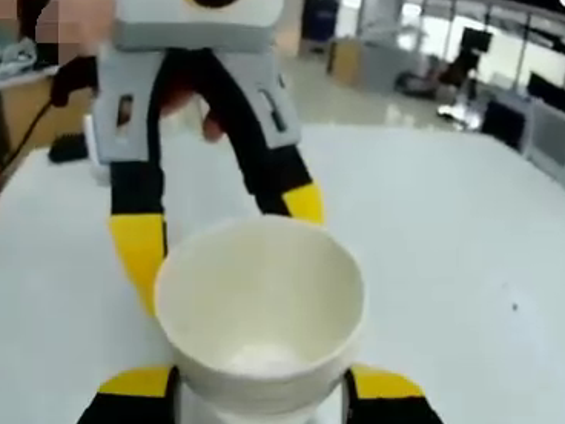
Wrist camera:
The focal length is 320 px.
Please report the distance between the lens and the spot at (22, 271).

9.5 in

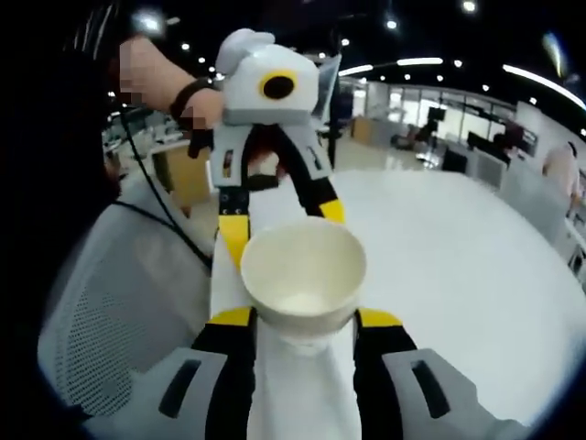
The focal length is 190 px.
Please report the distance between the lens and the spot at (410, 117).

164.7 in

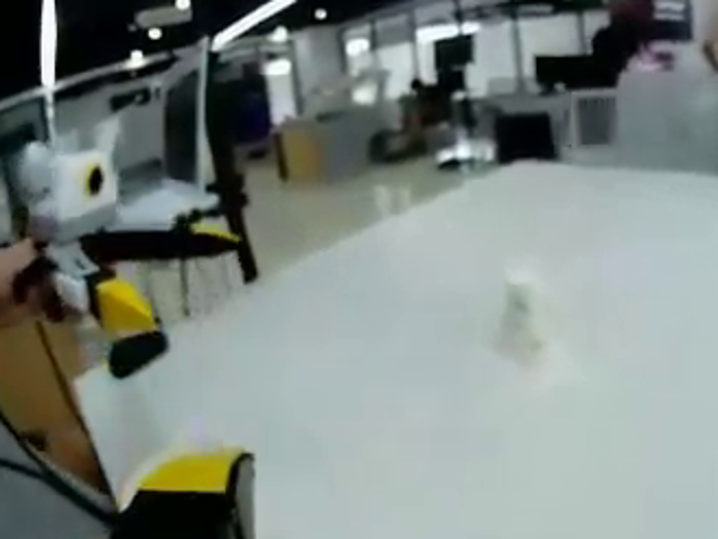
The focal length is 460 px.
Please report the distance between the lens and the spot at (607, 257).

22.4 in

